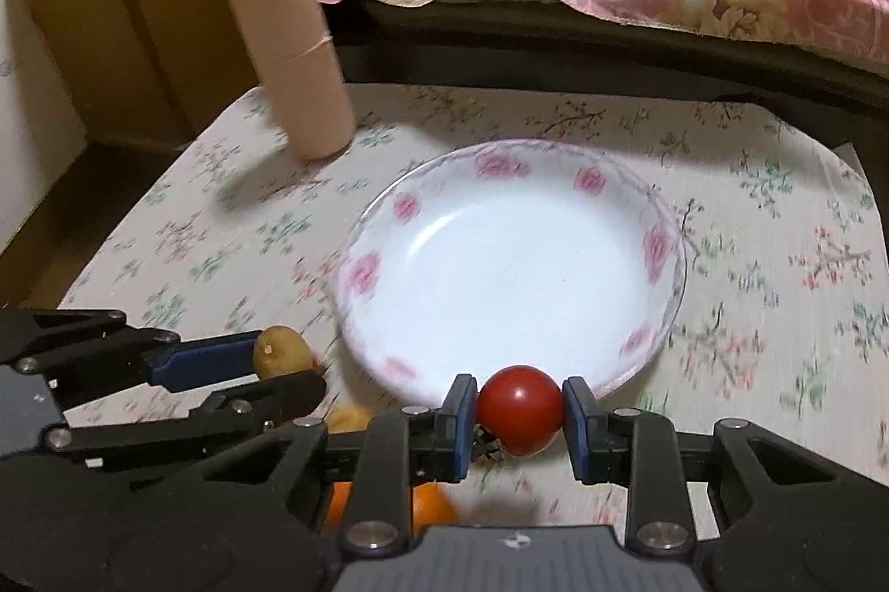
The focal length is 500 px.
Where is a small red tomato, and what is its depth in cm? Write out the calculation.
Position in the image: (519, 408)
Edges: (490, 376), (553, 439)
Size in pixels = √((553 − 490)² + (439 − 376)²) = 89 px
Physical size ≈ 2.5 cm
Depth = focal length × physical size / size in pixels = 500 × 2.5 / 89 = 14.0 cm
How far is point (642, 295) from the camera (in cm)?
24.5
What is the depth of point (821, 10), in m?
0.248
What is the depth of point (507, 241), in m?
0.285
